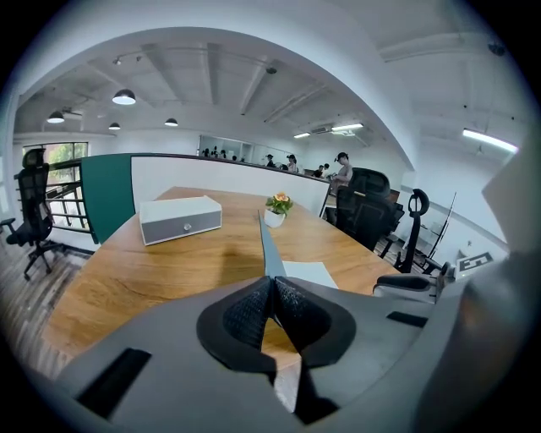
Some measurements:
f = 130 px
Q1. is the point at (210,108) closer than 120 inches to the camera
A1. no

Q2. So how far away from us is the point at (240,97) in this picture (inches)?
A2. around 139.4 inches

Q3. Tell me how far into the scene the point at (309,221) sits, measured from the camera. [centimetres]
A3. around 72.3 centimetres

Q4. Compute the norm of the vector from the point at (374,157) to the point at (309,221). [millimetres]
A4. around 4611 millimetres

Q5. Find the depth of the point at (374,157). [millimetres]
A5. around 3346 millimetres

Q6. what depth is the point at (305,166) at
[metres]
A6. around 5.631 metres

